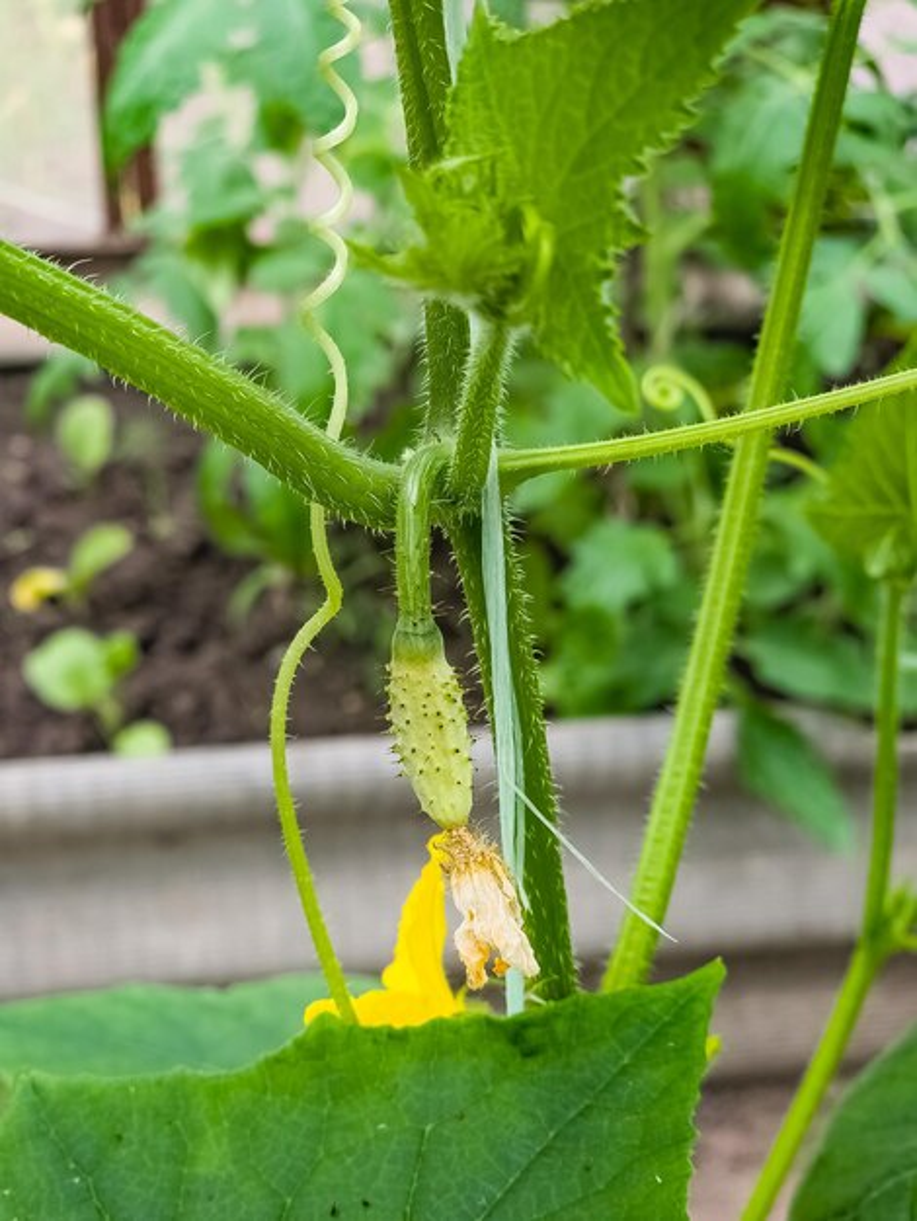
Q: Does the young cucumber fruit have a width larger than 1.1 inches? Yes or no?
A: No
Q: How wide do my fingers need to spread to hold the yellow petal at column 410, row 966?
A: 0.6 inches
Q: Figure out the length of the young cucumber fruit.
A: 1.4 inches
